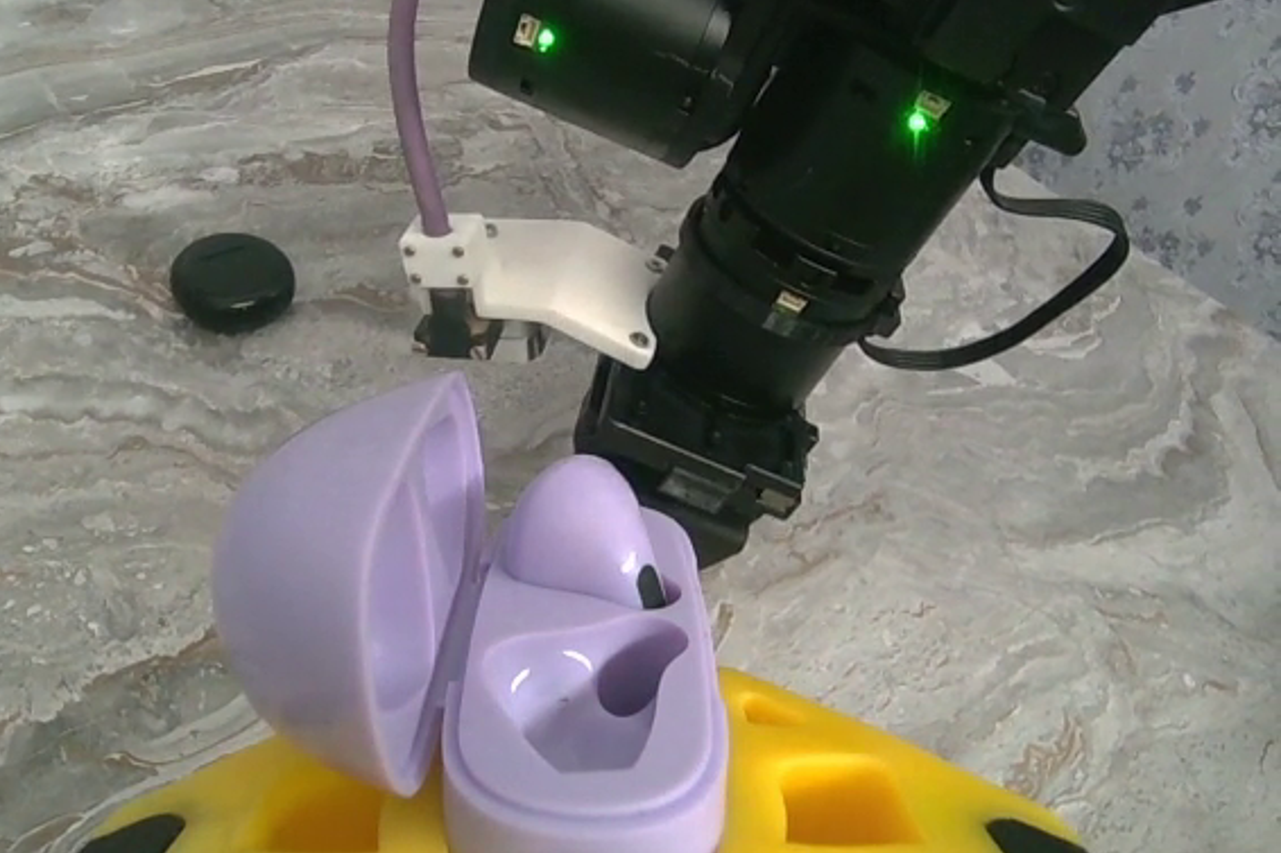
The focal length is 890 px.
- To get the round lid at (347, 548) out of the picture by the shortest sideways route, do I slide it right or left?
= left
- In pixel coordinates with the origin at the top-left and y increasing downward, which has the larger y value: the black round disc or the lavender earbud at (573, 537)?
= the lavender earbud
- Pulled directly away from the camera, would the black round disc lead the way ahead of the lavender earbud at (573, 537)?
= yes
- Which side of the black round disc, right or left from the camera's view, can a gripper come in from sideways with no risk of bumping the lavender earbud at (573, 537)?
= left
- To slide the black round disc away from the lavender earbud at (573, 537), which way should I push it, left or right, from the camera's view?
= left
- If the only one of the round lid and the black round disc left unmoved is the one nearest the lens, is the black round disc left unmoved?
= no
